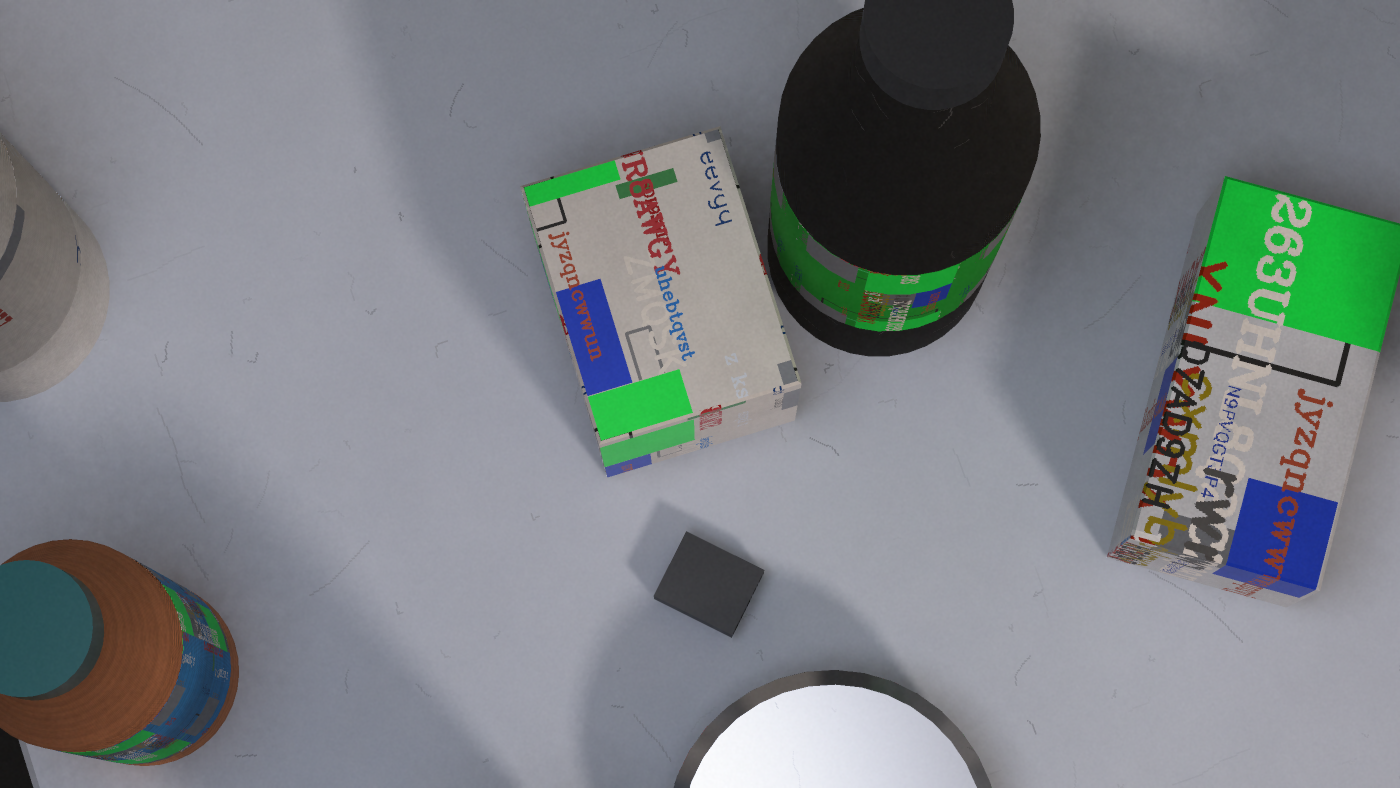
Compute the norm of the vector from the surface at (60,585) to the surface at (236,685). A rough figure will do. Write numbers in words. Fifteen centimetres
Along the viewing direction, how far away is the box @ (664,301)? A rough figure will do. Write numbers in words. Seventy-eight centimetres
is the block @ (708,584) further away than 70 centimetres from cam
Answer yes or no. Yes
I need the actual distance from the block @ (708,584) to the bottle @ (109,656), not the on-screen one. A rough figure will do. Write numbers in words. Eighteen centimetres
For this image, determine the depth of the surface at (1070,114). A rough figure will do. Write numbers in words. Eighty-five centimetres
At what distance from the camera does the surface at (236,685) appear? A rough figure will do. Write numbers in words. Eighty-three centimetres
